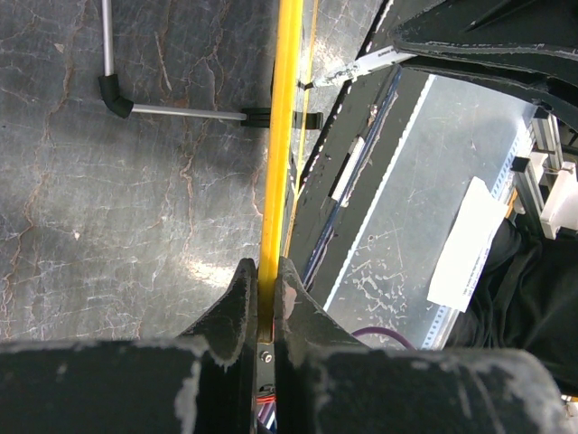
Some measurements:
As seen in the photo, which lies farther from the camera: the point at (370,306) or the point at (315,293)? Answer: point at (370,306)
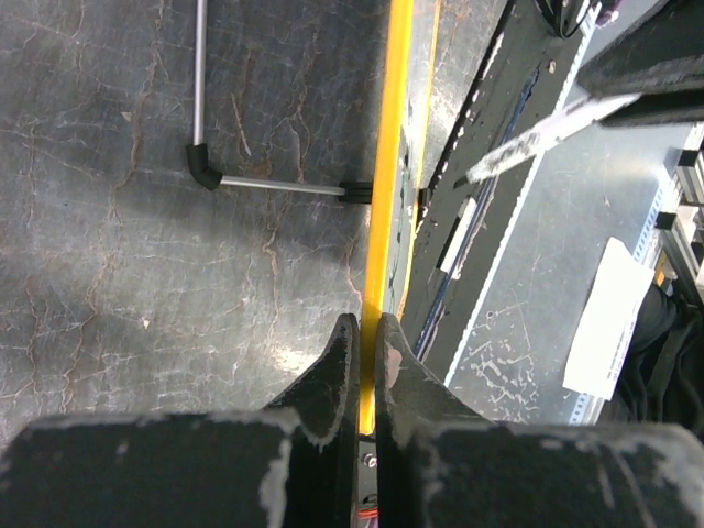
As seen in the photo, which lies farther from the camera: the point at (455,215) or the point at (349,235)? Answer: point at (455,215)
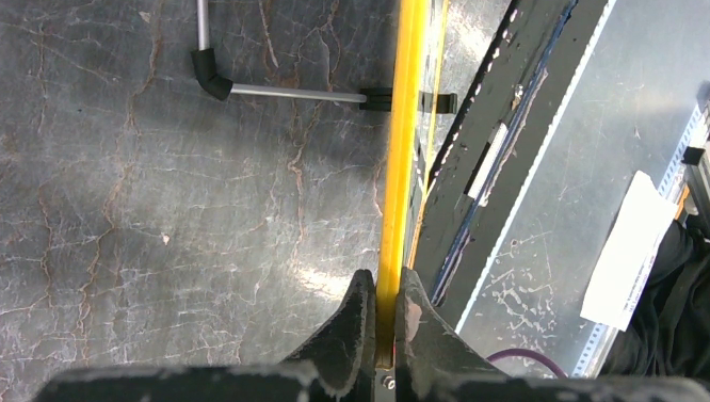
As seen in the photo, which lies farther from the camera: the point at (632,228) or the point at (522,279)? Answer: point at (632,228)
